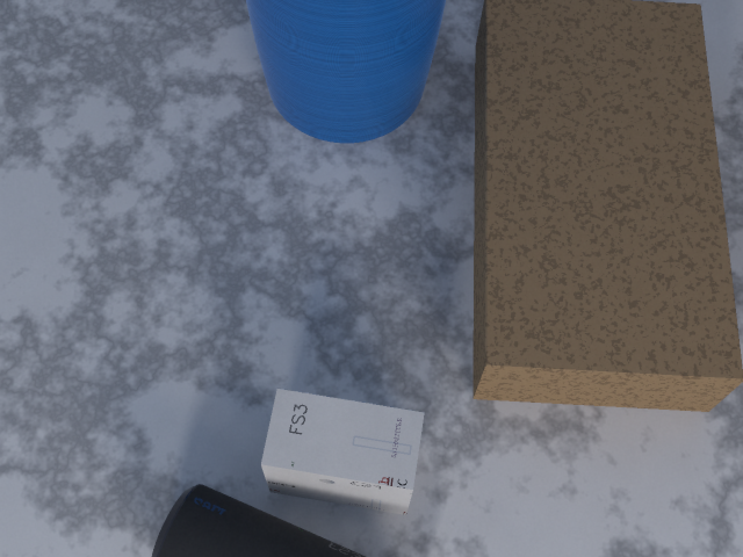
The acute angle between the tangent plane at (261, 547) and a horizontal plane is 15°.
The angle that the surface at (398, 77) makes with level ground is 86°.
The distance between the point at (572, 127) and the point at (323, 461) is 25.4cm.
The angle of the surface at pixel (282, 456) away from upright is 90°.
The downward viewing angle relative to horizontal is 65°.
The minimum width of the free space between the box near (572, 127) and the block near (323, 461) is 4.4cm.
